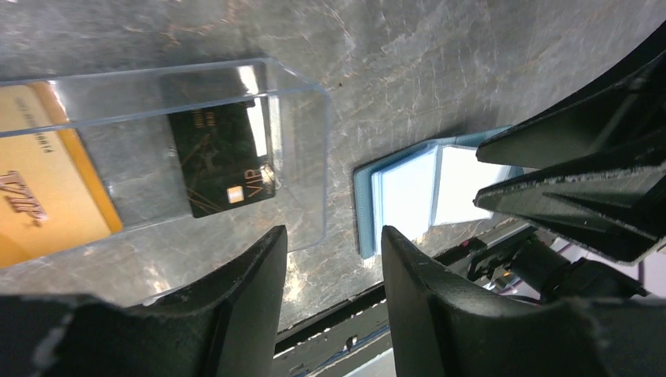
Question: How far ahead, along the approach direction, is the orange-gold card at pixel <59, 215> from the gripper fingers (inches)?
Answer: 0.9 inches.

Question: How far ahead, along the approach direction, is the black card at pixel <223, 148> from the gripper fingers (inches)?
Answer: 2.6 inches.

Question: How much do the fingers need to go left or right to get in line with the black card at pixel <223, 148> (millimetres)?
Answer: Roughly 65 millimetres left for the black card at pixel <223, 148>.

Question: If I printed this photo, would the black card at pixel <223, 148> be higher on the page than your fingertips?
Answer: Yes.

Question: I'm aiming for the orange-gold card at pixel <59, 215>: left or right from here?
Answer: That's left.

